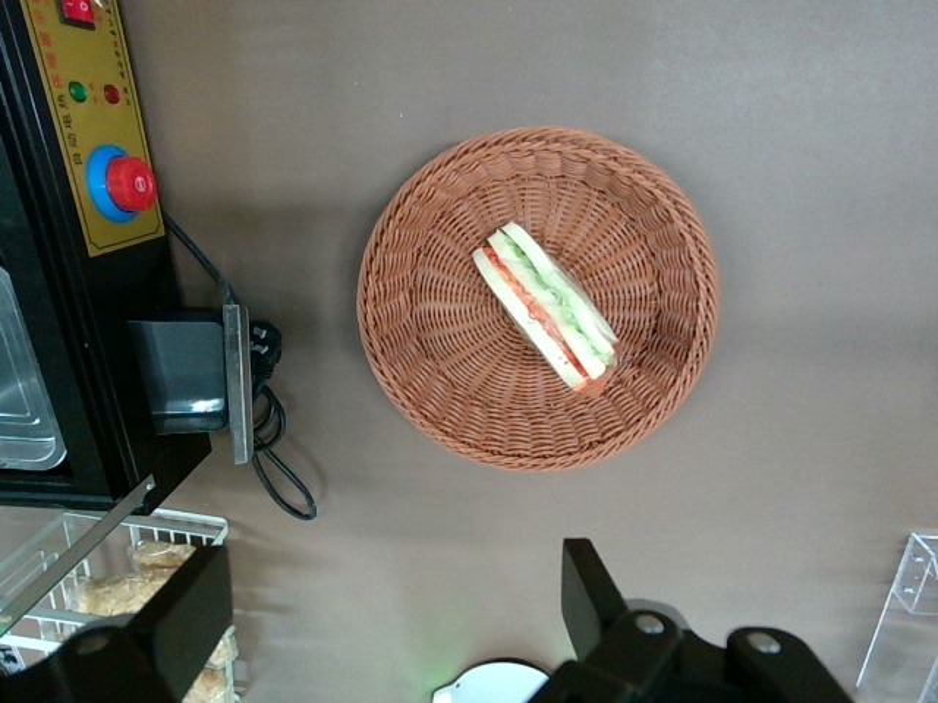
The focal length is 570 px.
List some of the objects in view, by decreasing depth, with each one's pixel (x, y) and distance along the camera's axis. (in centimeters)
1. white wire basket: [109, 570], 69.6 cm
2. packaged bread: [148, 555], 62.6 cm
3. packaged bread: [123, 593], 59.1 cm
4. round wicker basket: [436, 339], 52.7 cm
5. clear plastic container: [30, 432], 48.7 cm
6. black and yellow machine: [85, 252], 41.7 cm
7. wrapped sandwich: [559, 318], 41.2 cm

